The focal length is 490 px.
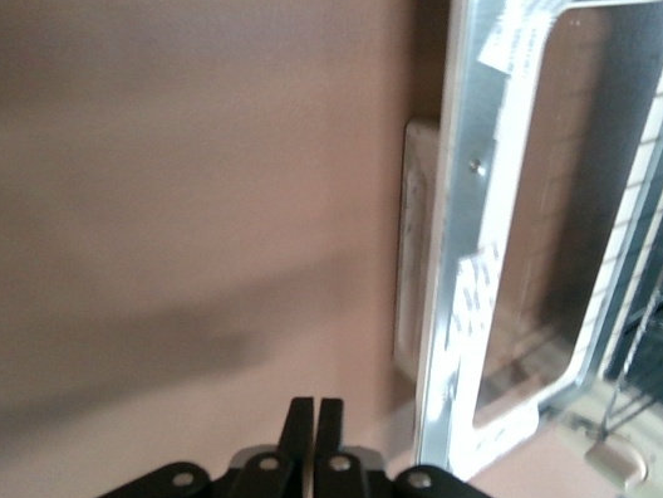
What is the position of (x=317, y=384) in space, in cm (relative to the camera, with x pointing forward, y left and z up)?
(22.3, 0.6, -6.2)

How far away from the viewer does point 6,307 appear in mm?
134

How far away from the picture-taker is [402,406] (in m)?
0.277

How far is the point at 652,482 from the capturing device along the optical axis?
306 millimetres

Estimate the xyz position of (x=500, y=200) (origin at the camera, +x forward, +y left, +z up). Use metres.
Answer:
(0.191, -0.068, 0.019)

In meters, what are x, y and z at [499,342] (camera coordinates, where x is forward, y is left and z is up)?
(0.313, -0.111, -0.062)

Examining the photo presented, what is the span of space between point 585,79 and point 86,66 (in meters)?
0.231

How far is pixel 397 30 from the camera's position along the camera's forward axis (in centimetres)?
16.8

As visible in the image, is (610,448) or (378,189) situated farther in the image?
(610,448)

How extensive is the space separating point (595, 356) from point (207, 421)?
262mm

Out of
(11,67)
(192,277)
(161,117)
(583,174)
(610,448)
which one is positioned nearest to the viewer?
(11,67)

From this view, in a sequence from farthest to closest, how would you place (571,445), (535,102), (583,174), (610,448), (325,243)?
1. (571,445)
2. (610,448)
3. (583,174)
4. (535,102)
5. (325,243)

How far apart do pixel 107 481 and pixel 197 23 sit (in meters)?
0.158

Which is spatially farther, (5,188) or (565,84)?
(565,84)

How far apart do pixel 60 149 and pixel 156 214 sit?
3.1 cm

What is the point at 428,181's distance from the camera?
0.186 meters

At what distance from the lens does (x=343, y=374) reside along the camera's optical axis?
0.761 ft

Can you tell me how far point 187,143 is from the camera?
0.143 metres

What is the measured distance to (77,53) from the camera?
119 mm

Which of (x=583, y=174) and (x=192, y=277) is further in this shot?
(x=583, y=174)

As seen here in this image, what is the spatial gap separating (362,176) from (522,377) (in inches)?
8.37

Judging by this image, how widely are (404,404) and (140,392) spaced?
0.159 metres

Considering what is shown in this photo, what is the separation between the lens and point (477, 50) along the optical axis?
0.499ft
